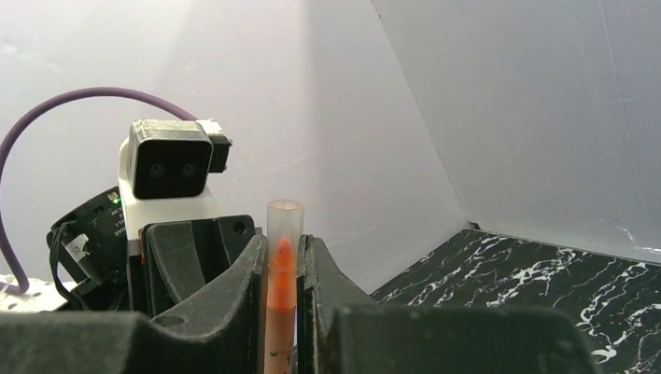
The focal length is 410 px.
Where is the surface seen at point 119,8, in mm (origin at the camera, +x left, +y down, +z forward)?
(372, -314, 697)

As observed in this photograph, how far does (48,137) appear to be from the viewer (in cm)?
66.2

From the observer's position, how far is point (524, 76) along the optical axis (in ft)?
2.180

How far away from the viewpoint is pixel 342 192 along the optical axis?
0.864 m

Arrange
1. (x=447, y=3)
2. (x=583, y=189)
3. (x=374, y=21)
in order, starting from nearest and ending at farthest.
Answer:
1. (x=583, y=189)
2. (x=447, y=3)
3. (x=374, y=21)

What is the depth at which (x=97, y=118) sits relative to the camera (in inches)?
27.16

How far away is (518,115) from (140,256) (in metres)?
0.675

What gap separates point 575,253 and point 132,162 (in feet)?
2.326

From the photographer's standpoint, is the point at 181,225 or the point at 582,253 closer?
the point at 181,225

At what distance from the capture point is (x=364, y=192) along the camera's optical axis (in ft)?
2.899

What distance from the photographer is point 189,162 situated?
227mm

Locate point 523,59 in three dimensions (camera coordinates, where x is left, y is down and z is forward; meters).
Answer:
(-0.300, -0.200, 0.652)

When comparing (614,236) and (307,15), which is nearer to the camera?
(614,236)

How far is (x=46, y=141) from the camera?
66.1 cm

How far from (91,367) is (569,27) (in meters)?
0.680

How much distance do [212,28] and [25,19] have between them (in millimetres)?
304

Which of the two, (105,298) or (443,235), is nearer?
(105,298)

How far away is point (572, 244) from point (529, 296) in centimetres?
14.9

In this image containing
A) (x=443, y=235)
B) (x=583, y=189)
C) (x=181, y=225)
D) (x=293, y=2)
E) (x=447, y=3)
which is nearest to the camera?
(x=181, y=225)

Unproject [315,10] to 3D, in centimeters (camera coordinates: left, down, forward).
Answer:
(3.3, -35.8, 83.0)

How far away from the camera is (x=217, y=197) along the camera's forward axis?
770mm

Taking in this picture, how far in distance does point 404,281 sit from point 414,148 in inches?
11.63

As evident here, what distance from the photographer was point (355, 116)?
870 mm
